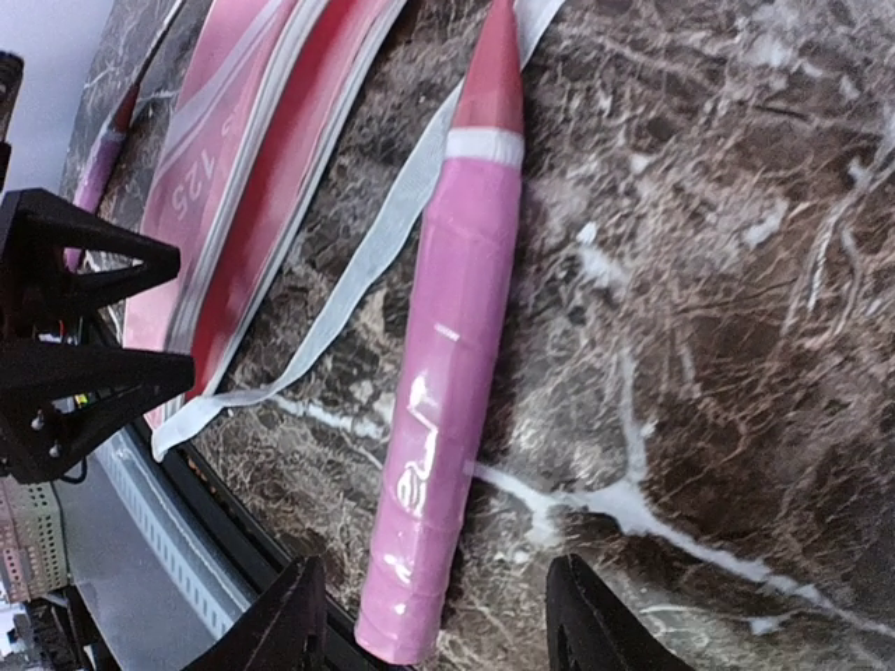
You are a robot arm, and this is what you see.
(1) What translation, sideways and vertical only, points the jaws at the glossy pink tape-wrapped racket handle near x=470, y=222 in inches? Return JSON. Use signs: + is right and down.
Solution: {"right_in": 0.3, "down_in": -2.4}
(2) How far must the end effector move forward until its tips are level with the glossy pink tape-wrapped racket handle near x=470, y=222 in inches? Return JSON.
Solution: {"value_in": 2.4}
